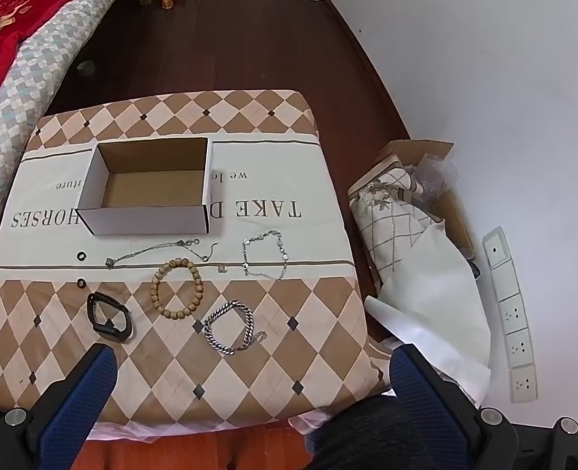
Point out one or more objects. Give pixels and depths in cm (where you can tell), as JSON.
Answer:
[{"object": "wooden bead bracelet", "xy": [177, 289]}, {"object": "black band", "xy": [109, 317]}, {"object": "checked tablecloth", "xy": [161, 369], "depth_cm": 35.4}, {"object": "empty cardboard box", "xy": [151, 195], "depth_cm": 46.4}, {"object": "thin necklace", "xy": [156, 251]}, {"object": "silver chain bracelet", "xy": [232, 327]}]

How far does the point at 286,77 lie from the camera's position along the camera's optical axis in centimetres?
135.7

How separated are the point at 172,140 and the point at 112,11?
208.1 cm

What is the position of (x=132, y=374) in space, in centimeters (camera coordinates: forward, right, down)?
(34.3, -19.1, 17.2)

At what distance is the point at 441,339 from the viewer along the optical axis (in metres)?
0.66

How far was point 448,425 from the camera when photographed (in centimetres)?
6.7

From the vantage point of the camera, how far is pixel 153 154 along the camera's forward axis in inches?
17.87

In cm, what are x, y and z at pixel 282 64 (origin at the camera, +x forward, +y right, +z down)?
(141.0, -1.1, -81.8)

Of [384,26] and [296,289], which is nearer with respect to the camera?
[296,289]

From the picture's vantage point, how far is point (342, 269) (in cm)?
45.7

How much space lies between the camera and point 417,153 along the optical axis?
84.4 centimetres

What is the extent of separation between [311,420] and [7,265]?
1.686 ft

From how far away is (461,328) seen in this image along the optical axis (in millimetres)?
685

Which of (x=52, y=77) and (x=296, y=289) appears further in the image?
(x=52, y=77)

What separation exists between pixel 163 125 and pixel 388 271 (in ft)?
1.97

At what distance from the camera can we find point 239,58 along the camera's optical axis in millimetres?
1391

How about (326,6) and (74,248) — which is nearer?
(74,248)

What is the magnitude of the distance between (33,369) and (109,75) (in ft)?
4.66
